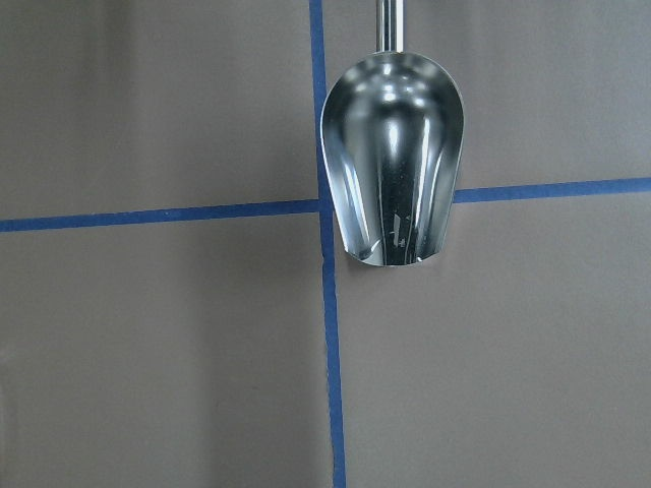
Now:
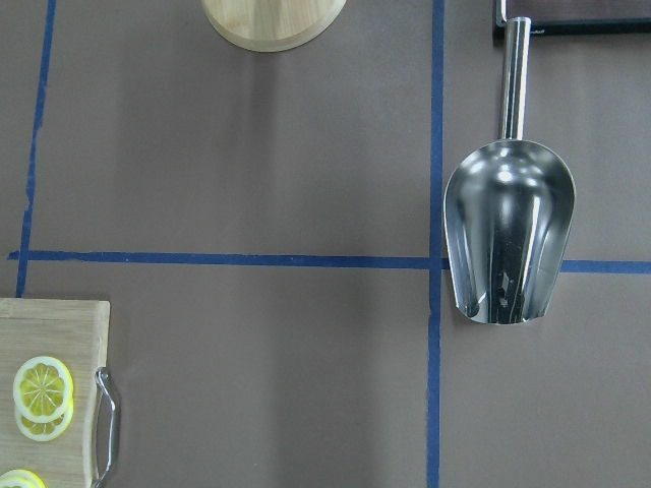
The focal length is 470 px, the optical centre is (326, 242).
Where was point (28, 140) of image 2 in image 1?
out of view
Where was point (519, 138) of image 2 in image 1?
[399, 50]
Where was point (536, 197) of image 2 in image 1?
[426, 120]
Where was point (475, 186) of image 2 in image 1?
[357, 113]
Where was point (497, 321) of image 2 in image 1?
[393, 263]
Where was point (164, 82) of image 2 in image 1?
[0, 17]
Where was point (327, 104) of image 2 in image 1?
[191, 29]
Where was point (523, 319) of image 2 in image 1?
[418, 258]
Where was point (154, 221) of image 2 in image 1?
[6, 183]
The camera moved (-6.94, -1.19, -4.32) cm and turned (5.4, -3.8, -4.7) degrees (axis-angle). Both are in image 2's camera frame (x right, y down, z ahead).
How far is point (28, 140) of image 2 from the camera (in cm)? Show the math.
Same point in image 1: out of view, so can't triangulate
Depth ≈ 48.3 cm
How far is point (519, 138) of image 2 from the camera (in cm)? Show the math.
Same point in image 1: (399, 50)
Lens distortion: small
With the camera's turn undone = (399, 50) rotated by (-5.4, 3.8, 4.7) degrees = (442, 105)
Disparity in x = 442 − 519 = -77 px
Pixels from centre = 442 − 326 = 116 px
Depth = (focal length × move right − pixels from centre × move ahead) ÷ disparity = (470 × (-6.94) − 116 × (-4.32)) ÷ (-77) = (-3261.8 − (-501.12)) ÷ (-77) = -2760.68 ÷ (-77) = 35.9 cm
